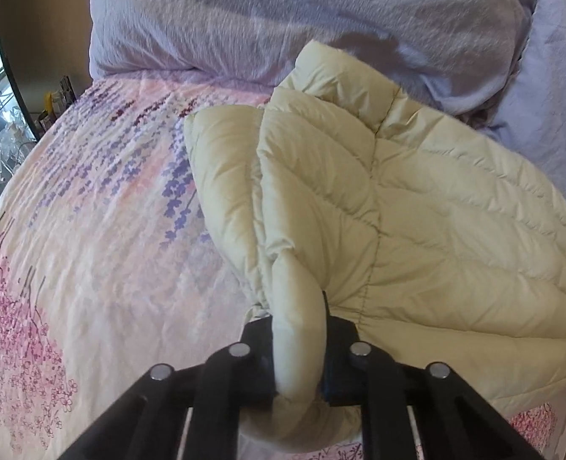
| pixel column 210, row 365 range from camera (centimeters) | 7 |
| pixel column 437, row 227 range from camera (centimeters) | 17 |
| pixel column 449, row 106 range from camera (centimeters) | 24 |
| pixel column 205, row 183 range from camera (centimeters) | 14 |
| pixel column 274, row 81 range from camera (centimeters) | 25 |
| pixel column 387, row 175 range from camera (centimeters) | 19 |
